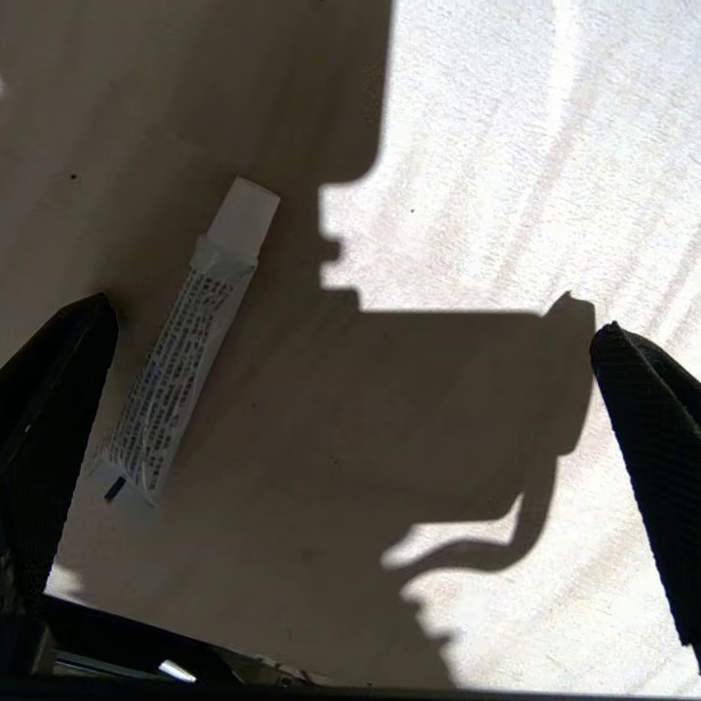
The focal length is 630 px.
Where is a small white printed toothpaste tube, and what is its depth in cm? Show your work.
Location: (138, 454)
Edge pixels: (160, 332), (214, 356)
Size in pixels = √((214 − 160)² + (356 − 332)²) = 59 px
True size ≈ 1.2 cm
Distance = focal length × true size / size in pixels = 630 × 1.2 / 59 = 12.8 cm
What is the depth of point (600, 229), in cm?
12.7
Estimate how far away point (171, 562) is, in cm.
15.0
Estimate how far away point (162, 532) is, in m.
0.15
